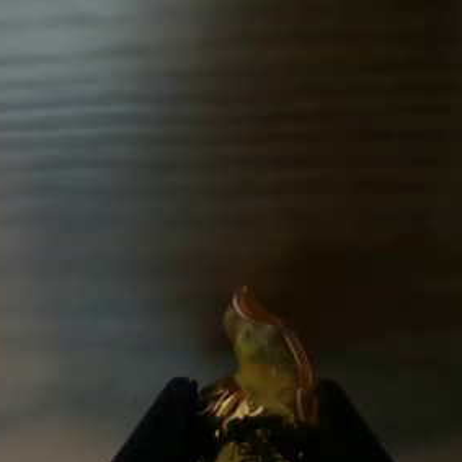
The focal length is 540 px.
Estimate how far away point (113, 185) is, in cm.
9.4
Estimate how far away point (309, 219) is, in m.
0.097
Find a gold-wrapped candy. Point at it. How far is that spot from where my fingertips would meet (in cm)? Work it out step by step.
Where the fingertips would meet: pixel (270, 378), depth: about 9.8 cm
Gold-wrapped candy: pixel (258, 412), depth: about 7.8 cm
Ahead = object depth - fingertip depth = 7.8 - 9.8 = -2.0 cm
Right of the fingertips: about -0.2 cm
Down from the fingertips: about -0.1 cm
Straight-line distance = sqrt(ahead^2 + right^2 + down^2) = sqrt((-2.0)^2 + (-0.2)^2 + (-0.1)^2) = 2.0 cm
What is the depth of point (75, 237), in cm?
9.7
